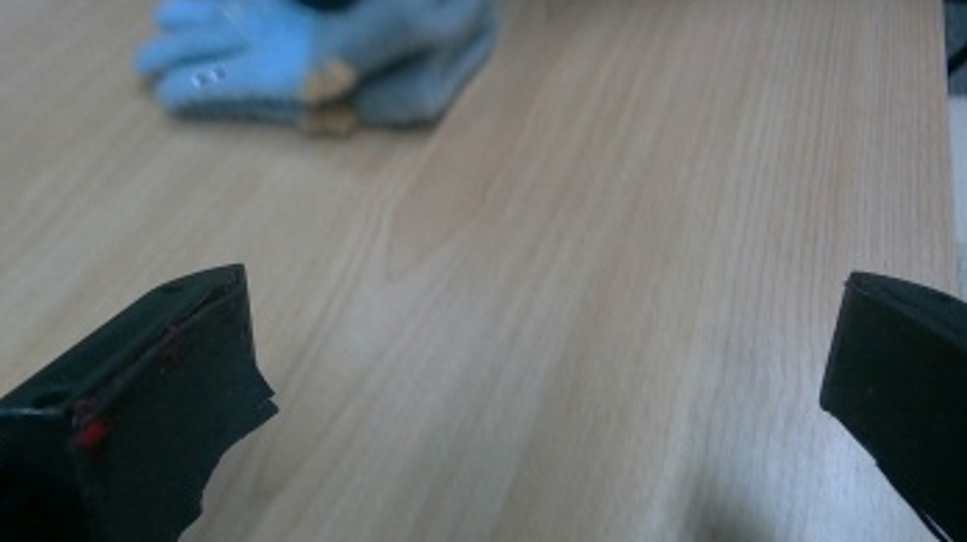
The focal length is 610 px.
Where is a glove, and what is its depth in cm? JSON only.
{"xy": [423, 34], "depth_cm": 17.7}
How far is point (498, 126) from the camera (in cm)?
18.9
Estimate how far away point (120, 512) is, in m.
0.06
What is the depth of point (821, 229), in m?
0.15
